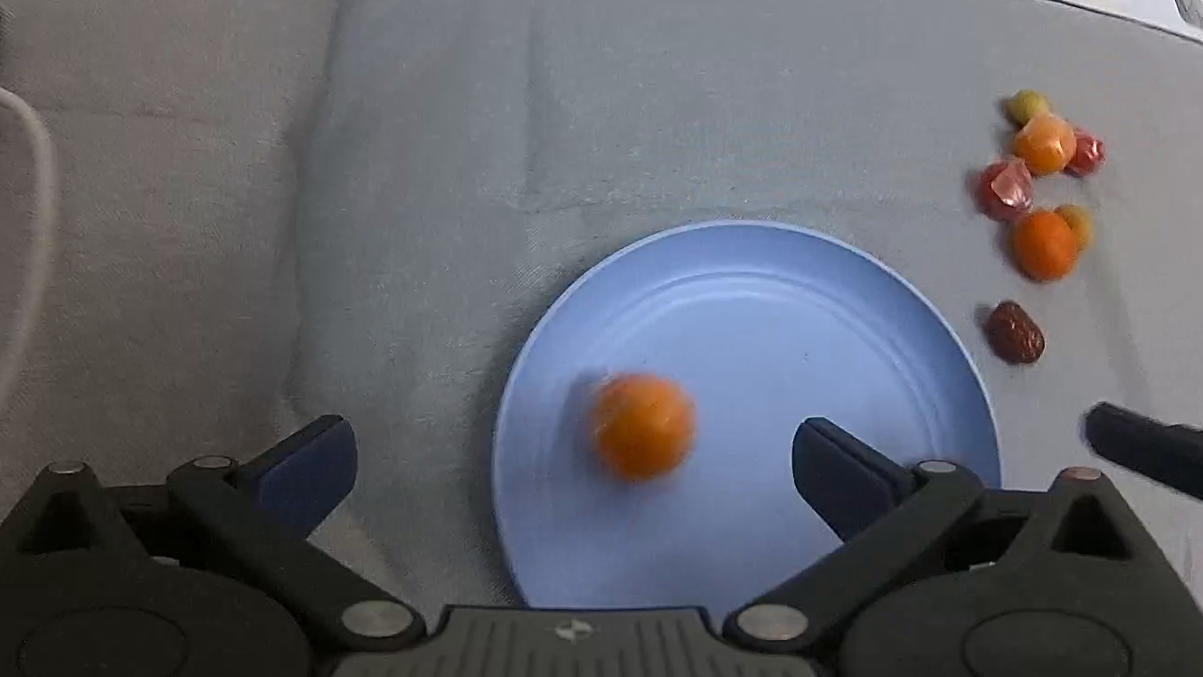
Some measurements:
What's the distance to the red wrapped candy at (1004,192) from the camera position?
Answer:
It's about 30.9 cm away.
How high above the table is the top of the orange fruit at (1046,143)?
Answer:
It reaches 2.7 cm.
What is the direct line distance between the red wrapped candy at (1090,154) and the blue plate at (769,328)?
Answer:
25.8 cm or so.
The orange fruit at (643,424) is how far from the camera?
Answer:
Its depth is about 22.1 cm.
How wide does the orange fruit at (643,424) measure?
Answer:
It's about 3.5 cm across.
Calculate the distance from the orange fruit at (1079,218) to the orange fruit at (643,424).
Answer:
Somewhere around 27.9 cm.
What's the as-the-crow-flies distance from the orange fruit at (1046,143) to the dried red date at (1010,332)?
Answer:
I get 13.2 cm.
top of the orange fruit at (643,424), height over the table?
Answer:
Its top is 3.6 cm up.
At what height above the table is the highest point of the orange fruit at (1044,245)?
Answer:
Its top is 2.2 cm up.
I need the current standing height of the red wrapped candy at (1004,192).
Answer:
It stands 1.6 cm high.
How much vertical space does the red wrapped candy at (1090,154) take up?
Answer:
It's 2.1 cm tall.
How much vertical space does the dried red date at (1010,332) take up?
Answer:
Its top is 1.5 cm up.
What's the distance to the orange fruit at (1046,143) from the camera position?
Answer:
It's 32.0 cm away.
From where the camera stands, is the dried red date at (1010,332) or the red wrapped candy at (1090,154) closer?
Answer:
It looks like the dried red date is nearer.
